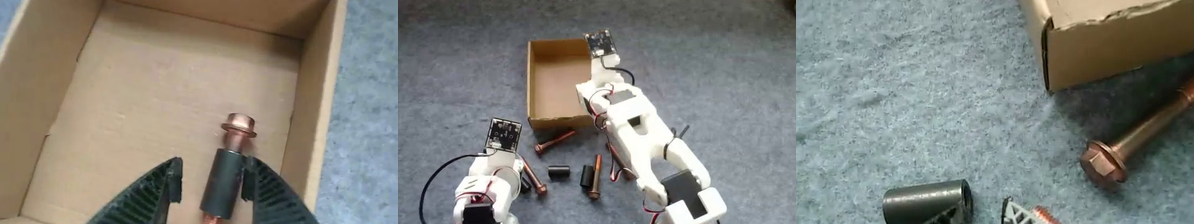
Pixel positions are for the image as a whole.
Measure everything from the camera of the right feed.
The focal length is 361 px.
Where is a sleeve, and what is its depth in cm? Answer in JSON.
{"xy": [917, 201], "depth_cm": 14.5}
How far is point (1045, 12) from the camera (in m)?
0.112
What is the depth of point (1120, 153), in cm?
13.7
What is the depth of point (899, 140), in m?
0.172
